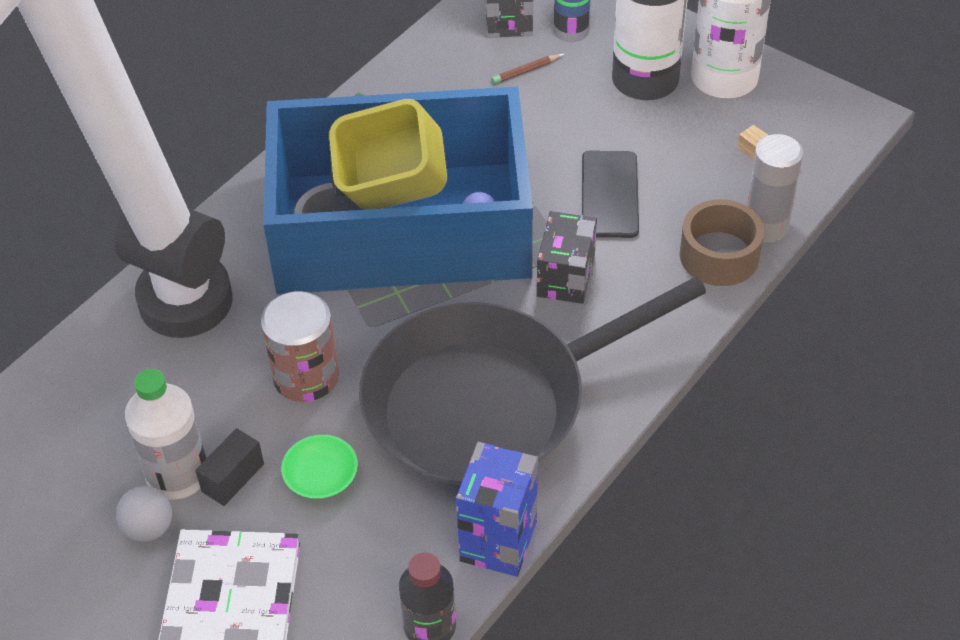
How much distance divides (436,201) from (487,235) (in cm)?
16.1

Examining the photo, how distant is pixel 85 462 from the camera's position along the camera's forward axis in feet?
5.570

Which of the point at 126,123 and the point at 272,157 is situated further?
the point at 272,157

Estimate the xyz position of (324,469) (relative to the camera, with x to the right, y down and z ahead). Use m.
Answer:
(-0.166, 0.159, 1.681)

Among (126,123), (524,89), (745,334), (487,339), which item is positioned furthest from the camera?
(745,334)

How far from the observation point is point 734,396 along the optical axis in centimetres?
251.5

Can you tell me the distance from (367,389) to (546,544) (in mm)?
260

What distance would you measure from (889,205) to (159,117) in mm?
1343

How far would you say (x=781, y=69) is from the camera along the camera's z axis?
6.786ft

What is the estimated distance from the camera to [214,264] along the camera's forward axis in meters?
1.768

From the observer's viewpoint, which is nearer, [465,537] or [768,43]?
[465,537]

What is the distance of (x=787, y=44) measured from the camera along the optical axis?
9.980 feet

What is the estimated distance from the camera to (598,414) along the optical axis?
1.724m

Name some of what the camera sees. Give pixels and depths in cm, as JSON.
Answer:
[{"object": "bottle", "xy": [165, 435], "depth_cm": 157.8}, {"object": "can", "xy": [300, 346], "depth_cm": 166.1}]

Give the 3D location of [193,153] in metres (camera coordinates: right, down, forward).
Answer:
(-0.525, -0.305, 2.887)

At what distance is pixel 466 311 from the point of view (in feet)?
5.810

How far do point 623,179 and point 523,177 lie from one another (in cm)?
19.7

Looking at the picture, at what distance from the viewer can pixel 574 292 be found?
1808 millimetres
